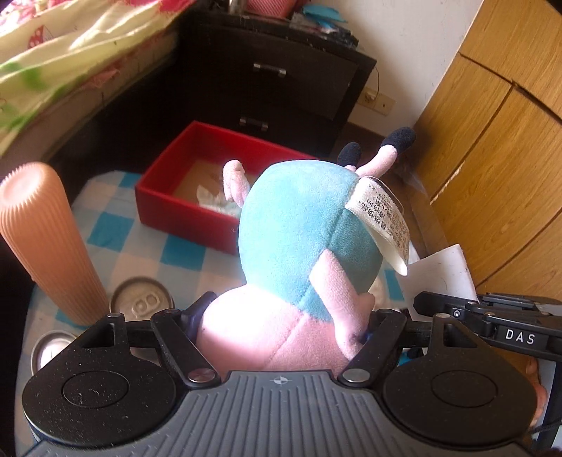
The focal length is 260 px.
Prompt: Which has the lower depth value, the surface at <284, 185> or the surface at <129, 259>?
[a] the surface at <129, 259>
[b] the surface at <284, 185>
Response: [b]

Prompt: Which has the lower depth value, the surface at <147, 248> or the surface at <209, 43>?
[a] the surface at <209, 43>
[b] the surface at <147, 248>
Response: [b]

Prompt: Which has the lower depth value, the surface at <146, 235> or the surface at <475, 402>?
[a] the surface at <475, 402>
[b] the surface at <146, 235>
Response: [a]

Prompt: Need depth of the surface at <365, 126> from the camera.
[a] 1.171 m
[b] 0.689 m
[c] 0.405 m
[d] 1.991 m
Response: [a]

